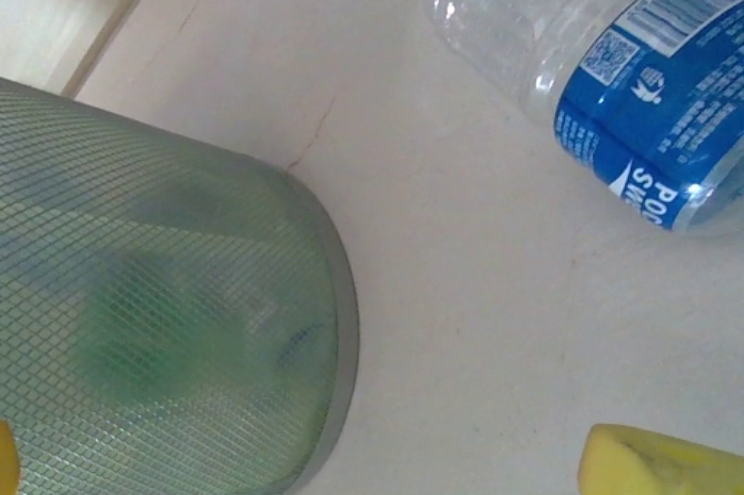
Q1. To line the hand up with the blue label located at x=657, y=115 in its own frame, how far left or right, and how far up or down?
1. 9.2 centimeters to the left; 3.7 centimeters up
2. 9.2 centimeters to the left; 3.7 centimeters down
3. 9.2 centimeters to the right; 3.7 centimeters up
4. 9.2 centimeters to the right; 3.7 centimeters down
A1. 3.

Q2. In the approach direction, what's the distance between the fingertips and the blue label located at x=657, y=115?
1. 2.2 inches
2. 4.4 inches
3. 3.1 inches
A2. 3.

